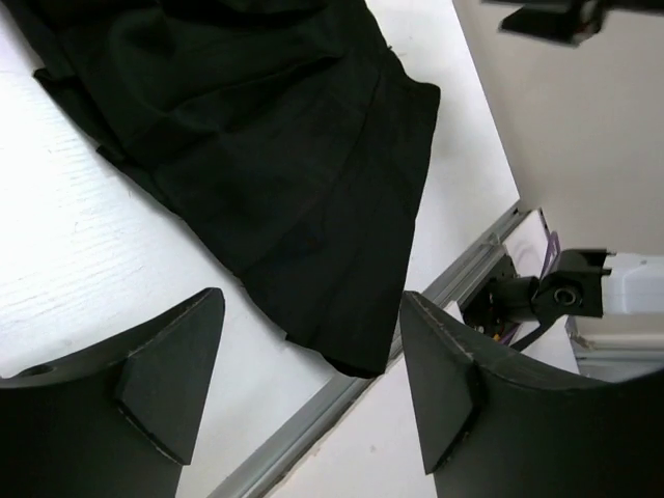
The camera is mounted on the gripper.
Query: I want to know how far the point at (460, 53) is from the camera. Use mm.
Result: 661 millimeters, roughly.
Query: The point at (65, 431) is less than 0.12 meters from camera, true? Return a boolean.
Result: True
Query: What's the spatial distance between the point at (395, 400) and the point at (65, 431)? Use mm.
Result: Close to 371 millimeters.
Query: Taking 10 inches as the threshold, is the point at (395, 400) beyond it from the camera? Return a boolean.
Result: True
